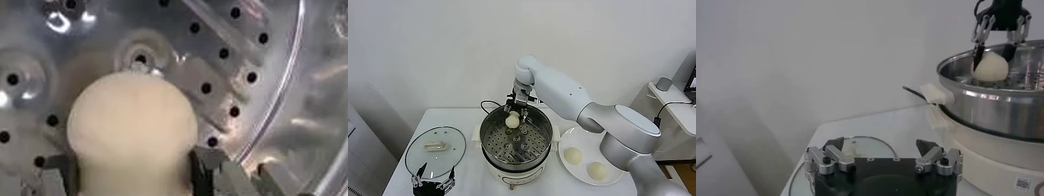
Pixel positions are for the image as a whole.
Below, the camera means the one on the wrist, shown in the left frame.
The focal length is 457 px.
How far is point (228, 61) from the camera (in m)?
0.260
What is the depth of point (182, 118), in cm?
23.2
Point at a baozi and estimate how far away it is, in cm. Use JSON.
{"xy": [130, 130], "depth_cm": 22.6}
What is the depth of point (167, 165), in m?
0.223
